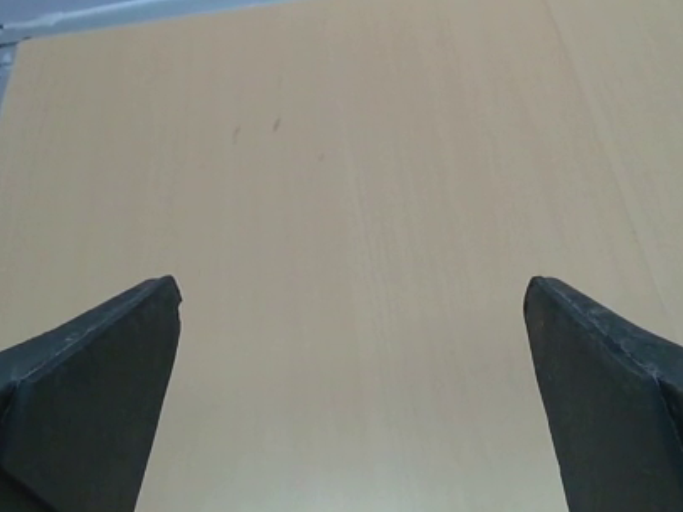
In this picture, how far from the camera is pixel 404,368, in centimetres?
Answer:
42.5 centimetres
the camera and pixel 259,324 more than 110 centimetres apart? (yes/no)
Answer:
no
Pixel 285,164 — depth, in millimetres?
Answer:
522 millimetres
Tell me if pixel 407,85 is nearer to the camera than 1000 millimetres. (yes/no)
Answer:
yes
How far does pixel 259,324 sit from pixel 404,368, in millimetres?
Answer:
104 millimetres
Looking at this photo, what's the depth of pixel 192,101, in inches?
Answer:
22.5 inches
